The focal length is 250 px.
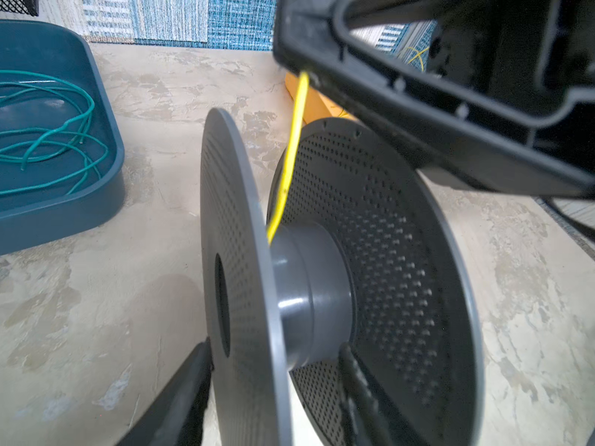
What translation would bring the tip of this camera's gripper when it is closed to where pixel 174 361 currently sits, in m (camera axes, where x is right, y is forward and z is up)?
(-0.094, 0.109, -0.060)

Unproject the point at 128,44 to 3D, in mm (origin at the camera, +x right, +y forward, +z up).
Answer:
(-301, 409, 299)

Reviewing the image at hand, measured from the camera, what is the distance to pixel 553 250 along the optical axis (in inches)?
19.11

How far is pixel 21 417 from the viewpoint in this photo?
15.7 cm

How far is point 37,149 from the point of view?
242mm

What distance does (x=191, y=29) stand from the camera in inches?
17.50

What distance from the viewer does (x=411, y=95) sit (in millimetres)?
64

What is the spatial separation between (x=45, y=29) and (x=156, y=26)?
20.7cm

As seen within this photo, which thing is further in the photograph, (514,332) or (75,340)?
(514,332)

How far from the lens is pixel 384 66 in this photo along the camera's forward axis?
0.061 m

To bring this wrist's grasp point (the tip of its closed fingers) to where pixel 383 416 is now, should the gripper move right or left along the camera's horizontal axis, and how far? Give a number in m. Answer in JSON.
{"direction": "right", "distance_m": 0.030}

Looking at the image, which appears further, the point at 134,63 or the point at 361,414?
the point at 134,63

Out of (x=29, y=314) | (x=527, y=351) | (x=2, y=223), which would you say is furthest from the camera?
(x=527, y=351)

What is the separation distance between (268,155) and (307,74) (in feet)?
1.003

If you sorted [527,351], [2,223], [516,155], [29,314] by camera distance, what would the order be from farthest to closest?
[527,351] > [29,314] > [2,223] > [516,155]

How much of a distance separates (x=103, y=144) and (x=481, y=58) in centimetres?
31.7

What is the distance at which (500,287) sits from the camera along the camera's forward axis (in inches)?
15.30

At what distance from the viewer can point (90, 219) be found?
210 millimetres

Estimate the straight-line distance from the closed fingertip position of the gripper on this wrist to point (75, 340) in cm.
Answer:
19.5

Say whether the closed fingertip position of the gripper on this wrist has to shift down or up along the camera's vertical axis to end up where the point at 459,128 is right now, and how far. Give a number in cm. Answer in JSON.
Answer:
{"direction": "up", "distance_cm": 6.9}

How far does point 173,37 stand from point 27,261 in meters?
0.432

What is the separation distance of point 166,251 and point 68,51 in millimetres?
262

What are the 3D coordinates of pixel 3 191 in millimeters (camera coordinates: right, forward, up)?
(-262, 197, 26)

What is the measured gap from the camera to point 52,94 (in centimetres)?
28.1

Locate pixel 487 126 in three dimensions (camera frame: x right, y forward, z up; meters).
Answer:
(0.045, 0.064, 0.022)

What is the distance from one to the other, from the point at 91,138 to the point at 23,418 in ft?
0.770

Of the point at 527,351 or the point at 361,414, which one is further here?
the point at 527,351
